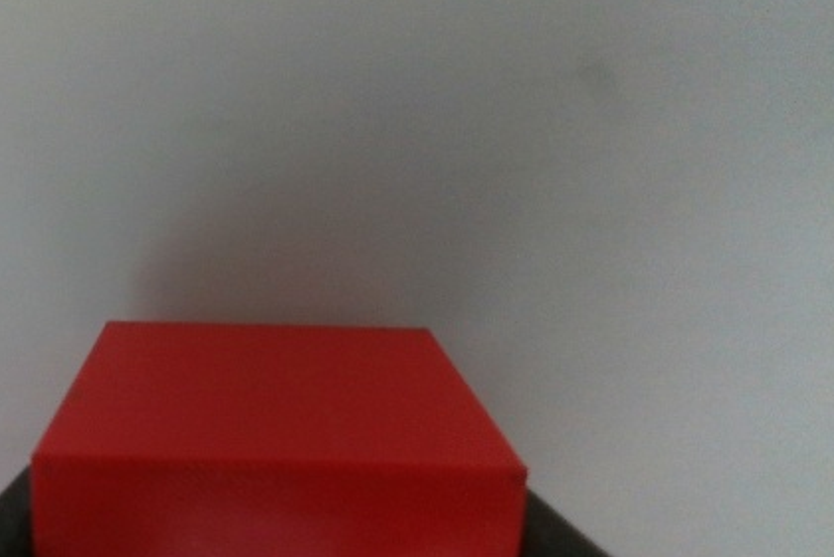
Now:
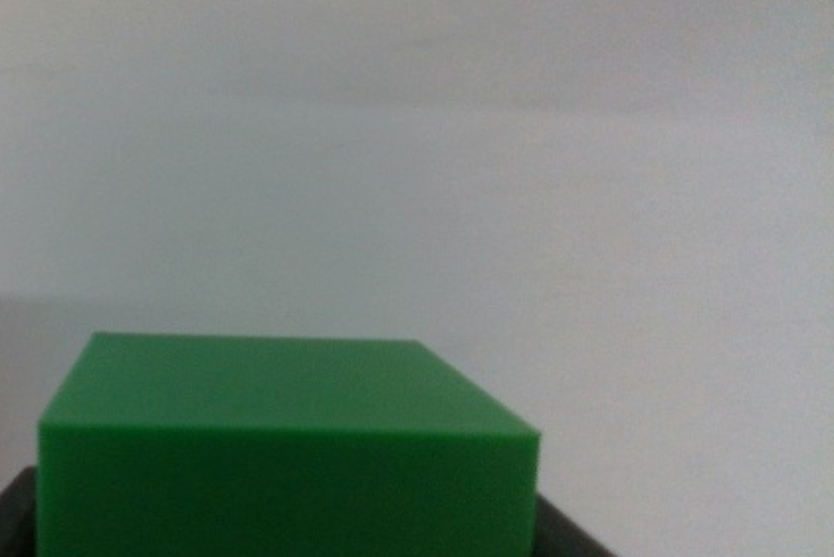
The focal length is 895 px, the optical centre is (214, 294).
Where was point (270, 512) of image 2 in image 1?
moved
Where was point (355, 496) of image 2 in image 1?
moved
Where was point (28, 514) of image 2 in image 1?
on the gripper
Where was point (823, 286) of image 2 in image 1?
out of view
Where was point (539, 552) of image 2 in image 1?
on the gripper
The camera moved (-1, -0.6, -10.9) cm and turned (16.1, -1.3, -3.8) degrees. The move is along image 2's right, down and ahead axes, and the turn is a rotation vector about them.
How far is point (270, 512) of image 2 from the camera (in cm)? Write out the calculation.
Match in image 1: it moved, so can't triangulate
Depth ≈ 10.9 cm
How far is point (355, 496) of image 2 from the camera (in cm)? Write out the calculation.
Match in image 1: it moved, so can't triangulate
Depth ≈ 11.0 cm
